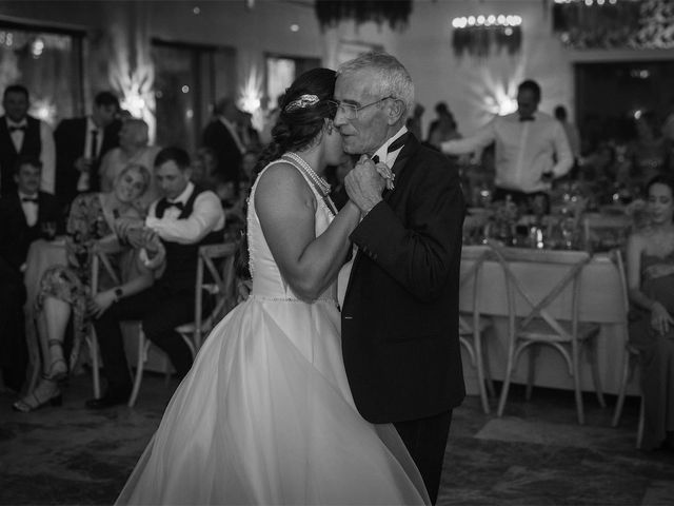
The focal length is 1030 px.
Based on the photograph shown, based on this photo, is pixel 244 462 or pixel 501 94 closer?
pixel 244 462

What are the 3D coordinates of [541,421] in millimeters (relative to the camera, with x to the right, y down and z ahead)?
(971, 796, 4891)

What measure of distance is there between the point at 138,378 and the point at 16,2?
7171mm

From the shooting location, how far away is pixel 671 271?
15.0 feet

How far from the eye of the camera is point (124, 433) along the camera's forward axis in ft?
15.5

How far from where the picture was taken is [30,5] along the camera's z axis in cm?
1127

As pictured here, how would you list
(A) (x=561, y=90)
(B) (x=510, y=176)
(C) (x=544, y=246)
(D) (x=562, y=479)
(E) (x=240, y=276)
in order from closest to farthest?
(E) (x=240, y=276), (D) (x=562, y=479), (C) (x=544, y=246), (B) (x=510, y=176), (A) (x=561, y=90)

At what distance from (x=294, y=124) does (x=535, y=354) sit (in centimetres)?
314

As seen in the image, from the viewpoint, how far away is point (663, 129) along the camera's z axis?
9898 mm

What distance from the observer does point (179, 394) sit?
8.42 ft

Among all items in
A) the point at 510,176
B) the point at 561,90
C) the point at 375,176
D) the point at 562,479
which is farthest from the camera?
the point at 561,90

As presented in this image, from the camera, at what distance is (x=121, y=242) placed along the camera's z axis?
5414mm

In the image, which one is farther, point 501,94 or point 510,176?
point 501,94

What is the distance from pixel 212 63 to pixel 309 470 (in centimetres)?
1290

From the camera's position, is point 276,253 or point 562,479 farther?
point 562,479

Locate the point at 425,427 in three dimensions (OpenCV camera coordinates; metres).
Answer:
(0.21, 0.42, 2.47)

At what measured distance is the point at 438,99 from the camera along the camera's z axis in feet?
60.2

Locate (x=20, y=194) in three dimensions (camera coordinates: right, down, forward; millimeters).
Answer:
(-1806, -334, 5891)

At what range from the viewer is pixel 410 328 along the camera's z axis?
235cm

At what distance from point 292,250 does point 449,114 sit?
1183 cm

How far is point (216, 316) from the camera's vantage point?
5.30 m

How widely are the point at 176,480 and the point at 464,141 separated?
546cm

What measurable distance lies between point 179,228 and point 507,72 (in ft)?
44.0
